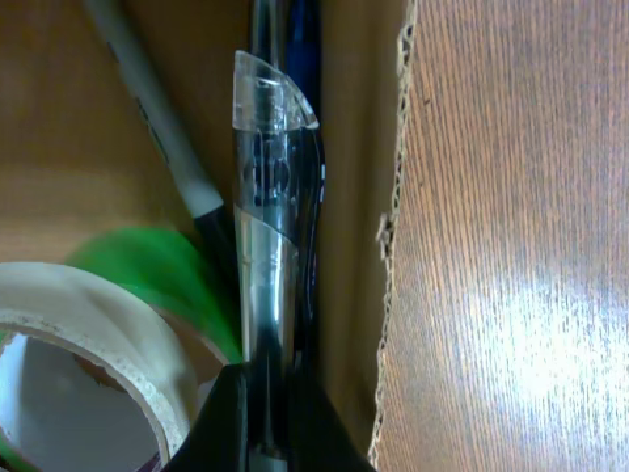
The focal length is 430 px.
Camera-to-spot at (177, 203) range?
0.164 m
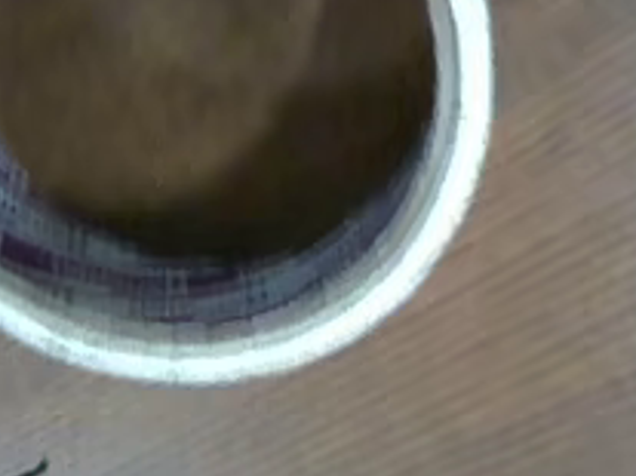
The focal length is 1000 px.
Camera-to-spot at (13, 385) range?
0.187 m
